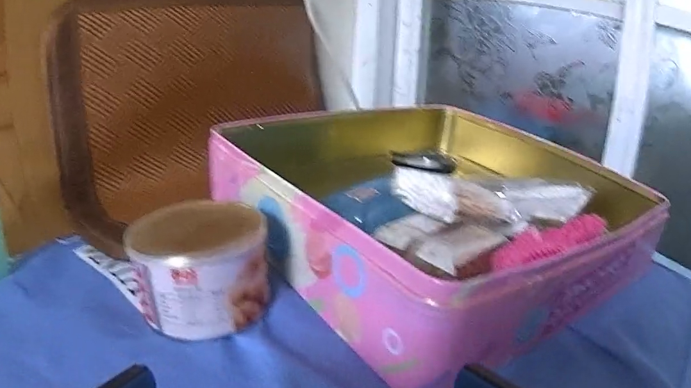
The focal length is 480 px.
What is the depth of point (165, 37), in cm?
44.7
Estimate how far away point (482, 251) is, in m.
0.295
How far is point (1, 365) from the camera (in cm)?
24.1
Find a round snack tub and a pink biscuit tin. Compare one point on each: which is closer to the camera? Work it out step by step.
Round snack tub: pixel (198, 261), depth ≈ 24.9 cm
Pink biscuit tin: pixel (415, 325), depth ≈ 21.6 cm
Compare the depths: 21.6 < 24.9
Closer: pink biscuit tin
